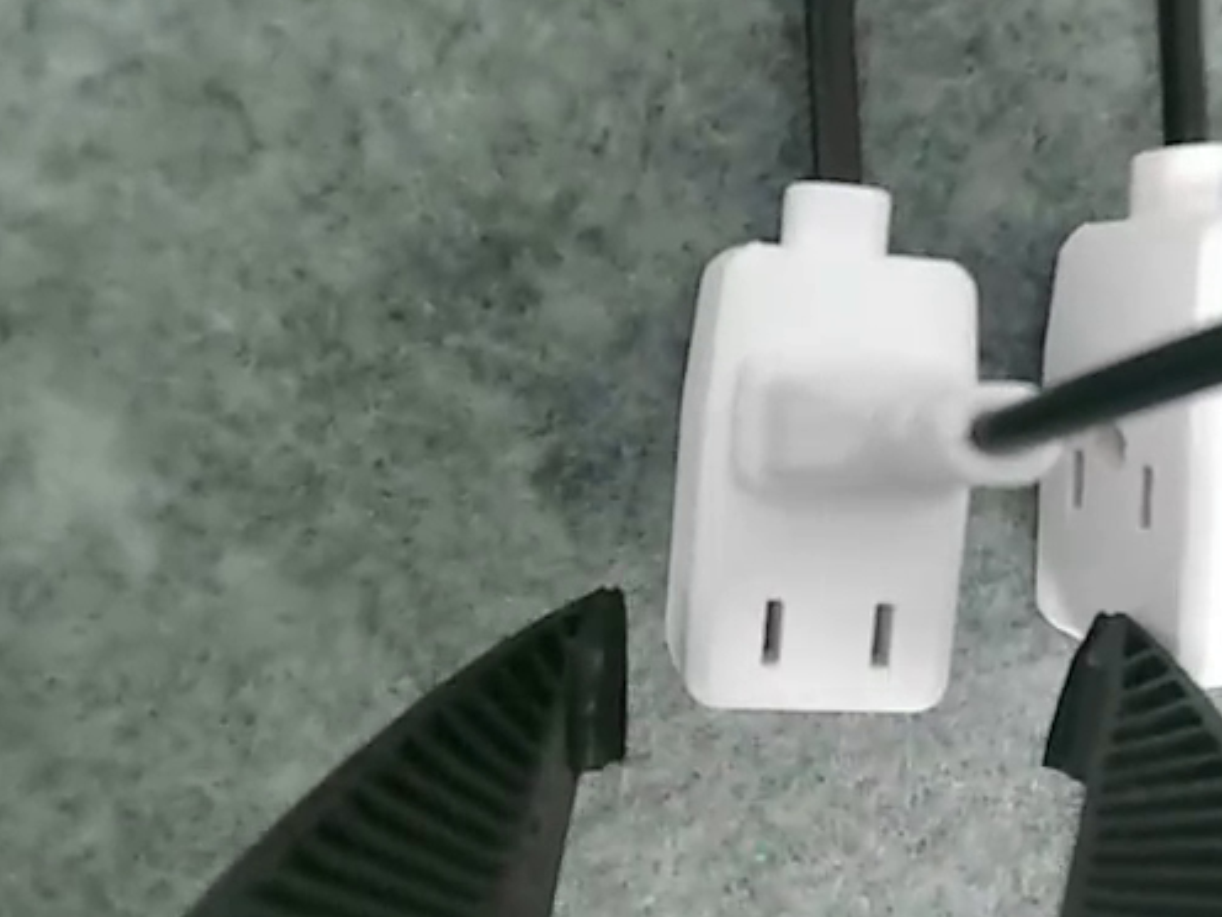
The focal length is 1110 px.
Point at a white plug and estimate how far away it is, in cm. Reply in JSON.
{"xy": [831, 464], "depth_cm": 11.9}
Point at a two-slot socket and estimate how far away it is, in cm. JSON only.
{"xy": [777, 605], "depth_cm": 12.5}
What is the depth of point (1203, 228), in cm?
11.8
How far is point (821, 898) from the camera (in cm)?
15.4
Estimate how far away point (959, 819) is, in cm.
15.5
